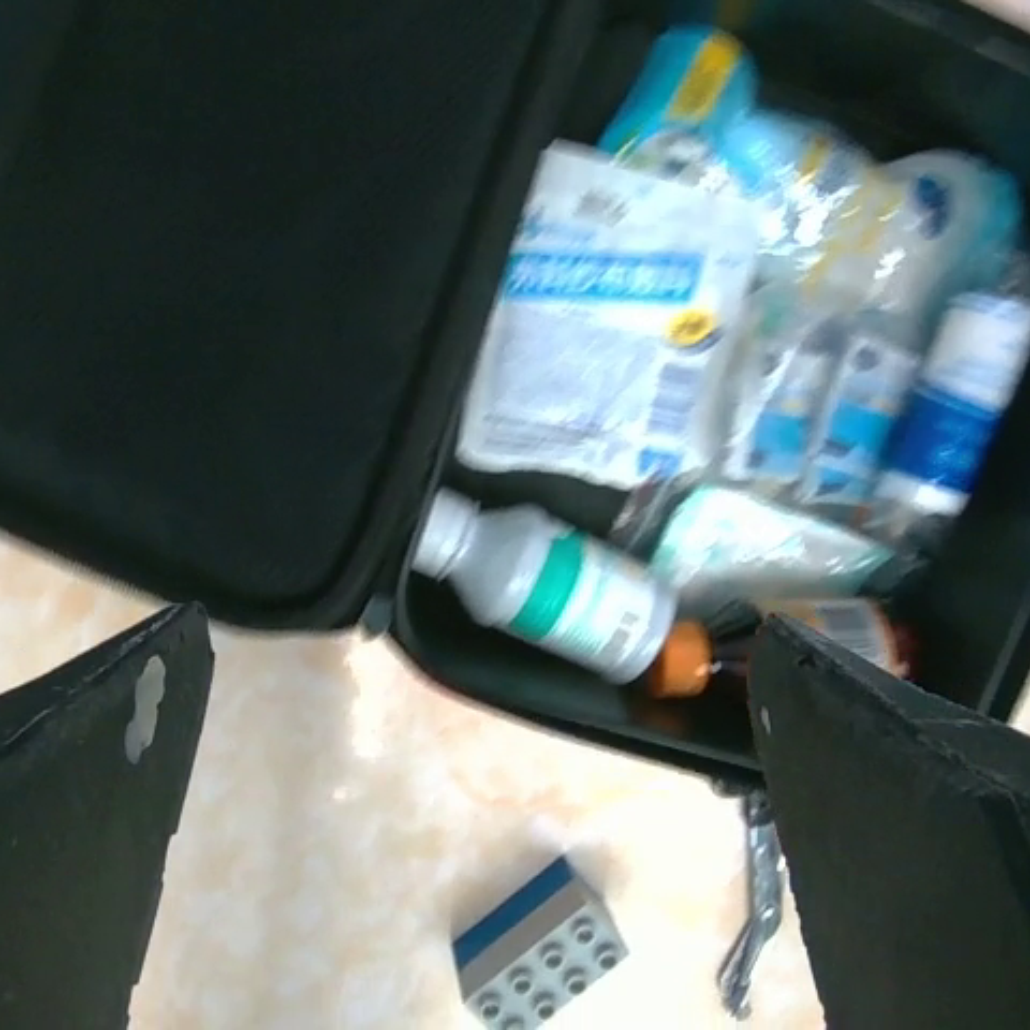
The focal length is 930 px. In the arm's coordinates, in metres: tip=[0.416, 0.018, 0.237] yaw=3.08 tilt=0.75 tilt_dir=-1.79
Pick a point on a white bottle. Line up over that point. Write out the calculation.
White bottle: at (546, 584)
Going straight down, the gripper lands at: (403, 517)
Offset right in the picture ≈ 0.052 m
Offset up in the picture ≈ -0.028 m
Picture right, in the arm's axes = (cos(yaw), sin(yaw)) = (cos(3.08), sin(3.08)) = (-0.998, 0.062)
Picture up, in the arm's axes = (-sin(yaw), cos(yaw)) = (-0.062, -0.998)
Move = offset right × picture right + offset up × picture up = 0.052 × (-0.998, 0.062) + (-0.028) × (-0.062, -0.998) = (-0.050, 0.031) m
Target = tip + move = (0.416, 0.018) + (-0.050, 0.031) = (0.366, 0.049) m
Distance to move = √((-0.050)² + 0.031²) = 0.059 m
Lined up before moving (within 0.02 m)? 0.059 ≥ 0.02, so no
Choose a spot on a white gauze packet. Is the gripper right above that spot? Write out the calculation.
White gauze packet: at (610, 348)
Going straight down, the gripper lands at: (403, 517)
Offset right in the picture ≈ 0.080 m
Offset up in the picture ≈ 0.055 m
Picture right, in the arm's axes = (cos(yaw), sin(yaw)) = (cos(3.08), sin(3.08)) = (-0.998, 0.062)
Picture up, in the arm's axes = (-sin(yaw), cos(yaw)) = (-0.062, -0.998)
Move = offset right × picture right + offset up × picture up = 0.080 × (-0.998, 0.062) + 0.055 × (-0.062, -0.998) = (-0.083, -0.050) m
Target = tip + move = (0.416, 0.018) + (-0.083, -0.050) = (0.333, -0.032) m
Distance to move = √((-0.083)² + (-0.050)²) = 0.097 m
Lined up (within 0.02 m)? 0.097 ≥ 0.02, so no
